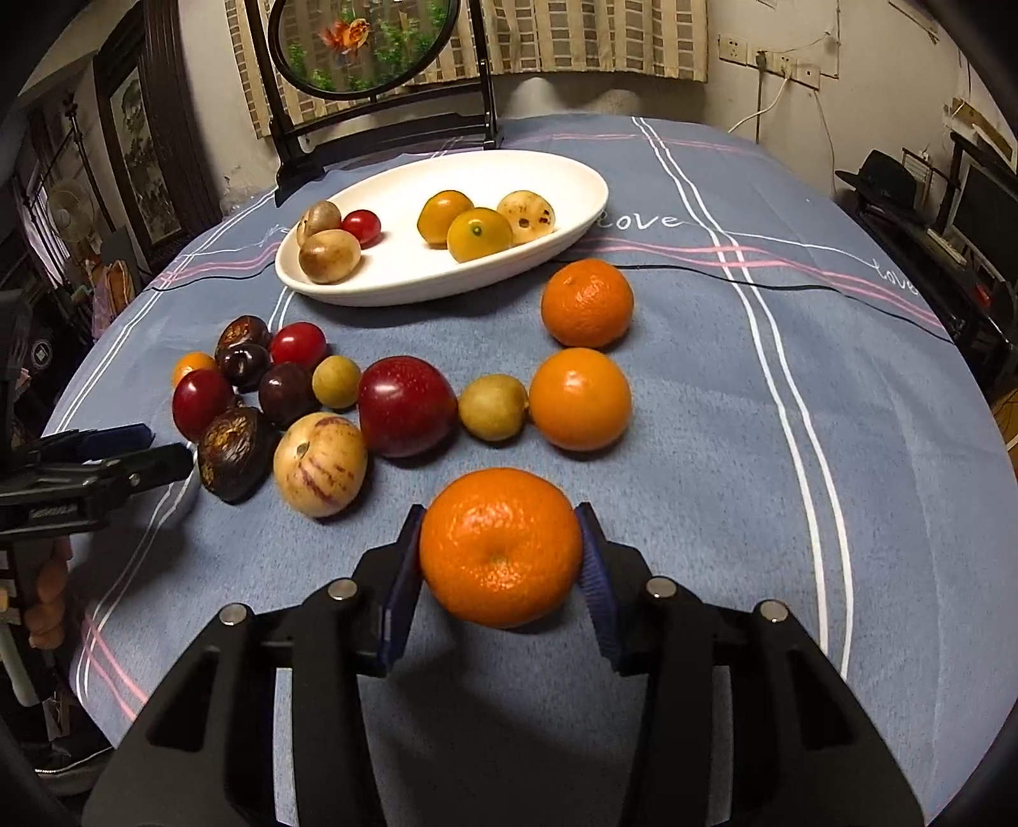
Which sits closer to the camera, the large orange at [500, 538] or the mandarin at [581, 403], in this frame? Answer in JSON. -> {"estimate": "large orange"}
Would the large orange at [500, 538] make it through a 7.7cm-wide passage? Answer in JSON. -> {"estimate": true}
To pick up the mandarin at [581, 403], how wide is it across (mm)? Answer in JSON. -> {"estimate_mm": 36}
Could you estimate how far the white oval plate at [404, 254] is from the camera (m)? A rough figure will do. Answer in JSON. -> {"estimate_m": 0.26}
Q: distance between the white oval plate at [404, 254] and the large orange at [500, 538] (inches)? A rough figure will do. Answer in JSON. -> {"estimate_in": 9}
